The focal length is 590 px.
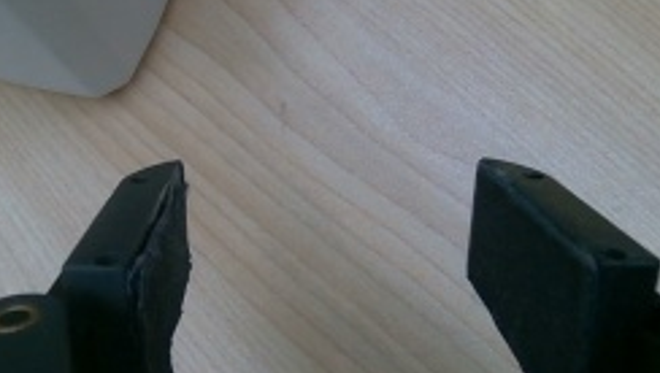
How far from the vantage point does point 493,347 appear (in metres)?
0.161

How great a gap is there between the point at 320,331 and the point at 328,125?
0.059 m

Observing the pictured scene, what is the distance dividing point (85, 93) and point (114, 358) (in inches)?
4.55

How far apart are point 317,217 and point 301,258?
0.041ft

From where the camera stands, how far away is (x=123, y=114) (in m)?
0.175

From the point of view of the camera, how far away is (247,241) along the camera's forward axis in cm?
16.6

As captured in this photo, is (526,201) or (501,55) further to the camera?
(501,55)

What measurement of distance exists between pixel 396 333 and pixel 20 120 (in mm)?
128

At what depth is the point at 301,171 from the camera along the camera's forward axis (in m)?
0.172

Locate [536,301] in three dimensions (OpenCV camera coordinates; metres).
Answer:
(0.028, 0.016, 0.085)

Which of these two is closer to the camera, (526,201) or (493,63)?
(526,201)

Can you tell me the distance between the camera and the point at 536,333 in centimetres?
8.6

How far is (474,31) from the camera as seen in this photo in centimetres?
18.6

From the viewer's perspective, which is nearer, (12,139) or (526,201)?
(526,201)

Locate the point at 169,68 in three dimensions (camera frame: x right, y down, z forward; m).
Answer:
(-0.051, -0.037, 0.180)

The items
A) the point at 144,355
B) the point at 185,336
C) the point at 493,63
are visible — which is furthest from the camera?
the point at 493,63

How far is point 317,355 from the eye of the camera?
0.159 meters

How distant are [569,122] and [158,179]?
13.1cm

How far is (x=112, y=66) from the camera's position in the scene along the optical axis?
16.1 centimetres

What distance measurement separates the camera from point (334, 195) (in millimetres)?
171

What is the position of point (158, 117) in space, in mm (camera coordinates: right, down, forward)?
(-53, -21, 175)

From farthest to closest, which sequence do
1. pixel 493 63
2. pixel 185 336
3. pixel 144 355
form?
pixel 493 63 → pixel 185 336 → pixel 144 355
